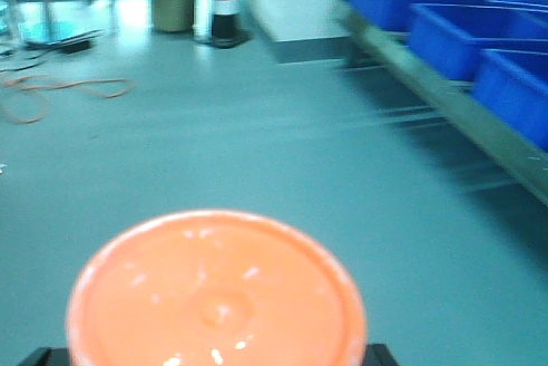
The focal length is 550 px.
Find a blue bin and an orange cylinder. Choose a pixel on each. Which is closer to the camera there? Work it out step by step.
Blue bin: pixel (522, 86), depth ≈ 160.9 cm
Orange cylinder: pixel (216, 324), depth ≈ 9.8 cm
Depths: 9.8 < 160.9
Closer to the camera: orange cylinder
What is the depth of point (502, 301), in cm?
159.3
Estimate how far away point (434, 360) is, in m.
1.429
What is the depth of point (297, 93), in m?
2.518
